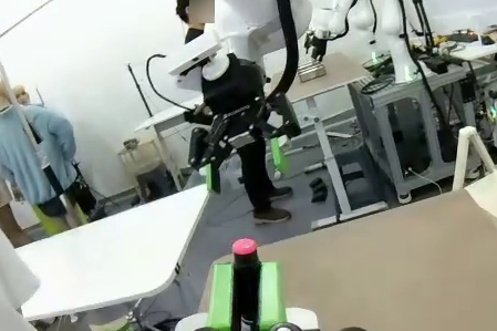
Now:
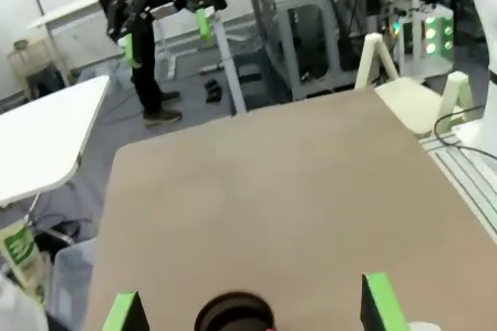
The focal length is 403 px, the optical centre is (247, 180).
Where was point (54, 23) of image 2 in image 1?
[162, 125]
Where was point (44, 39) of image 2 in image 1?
[154, 139]
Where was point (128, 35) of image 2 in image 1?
[208, 166]
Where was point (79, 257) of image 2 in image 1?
out of view
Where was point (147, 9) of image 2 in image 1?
[226, 138]
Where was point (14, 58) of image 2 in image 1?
[125, 156]
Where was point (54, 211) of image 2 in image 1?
[160, 309]
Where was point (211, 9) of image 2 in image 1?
[283, 139]
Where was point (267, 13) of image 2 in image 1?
[366, 109]
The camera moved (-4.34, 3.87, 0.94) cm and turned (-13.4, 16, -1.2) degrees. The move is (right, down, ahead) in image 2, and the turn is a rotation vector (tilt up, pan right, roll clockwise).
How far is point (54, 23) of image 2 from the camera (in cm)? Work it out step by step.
Same point in image 1: (162, 125)
Lens distortion: too large to triangulate
Depth: about 345.2 cm
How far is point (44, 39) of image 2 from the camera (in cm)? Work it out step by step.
Same point in image 1: (154, 139)
Lens distortion: too large to triangulate
Depth: about 356.4 cm
